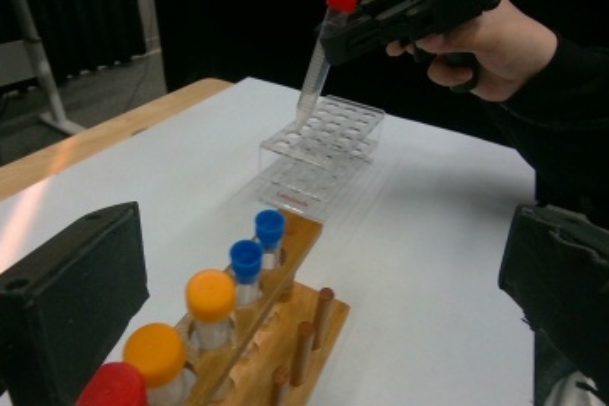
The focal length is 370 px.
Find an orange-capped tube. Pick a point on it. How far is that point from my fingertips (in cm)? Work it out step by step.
Where the fingertips would meet: at (318, 227), depth: about 11.4 cm
Orange-capped tube: at (212, 285), depth: about 15.6 cm
Ahead = object depth - fingertip depth = 15.6 - 11.4 = 4.2 cm
Right of the fingertips: about -4.1 cm
Down from the fingertips: about 2.7 cm
Distance = sqrt(ahead^2 + right^2 + down^2) = sqrt(4.2^2 + (-4.1)^2 + 2.7^2) = 6.5 cm
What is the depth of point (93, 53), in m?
2.227
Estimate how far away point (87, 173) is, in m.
0.427
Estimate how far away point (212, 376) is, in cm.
16.7
